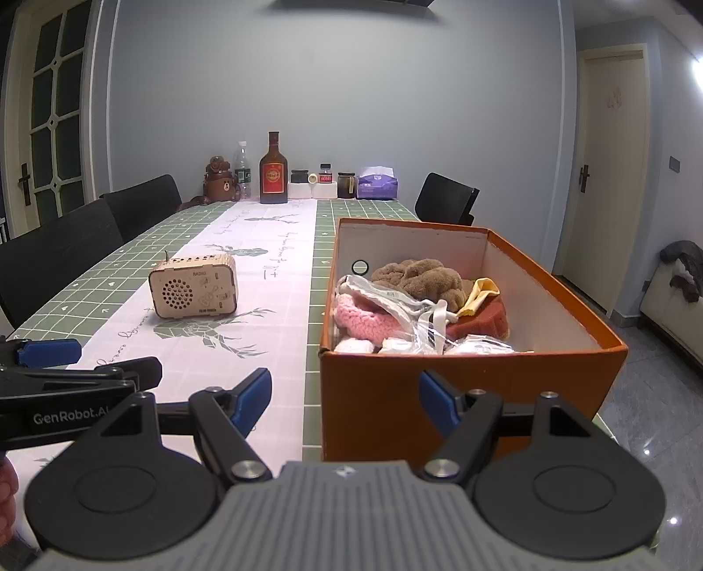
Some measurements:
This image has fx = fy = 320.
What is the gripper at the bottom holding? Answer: Nothing; its jaws are open.
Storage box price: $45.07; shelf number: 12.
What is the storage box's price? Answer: The storage box costs $45.07.
I'd like the distance from the camera to the brown plush at (418, 279). Round it. Answer: It's about 34 centimetres away.
Need the farther of the spot at pixel (584, 261) and the yellow cloth at (481, 294) from the camera. Answer: Probably the spot at pixel (584, 261).
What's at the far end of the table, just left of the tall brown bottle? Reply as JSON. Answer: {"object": "clear plastic bottle"}
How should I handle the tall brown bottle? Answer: Grip it firmly and keep it upright.
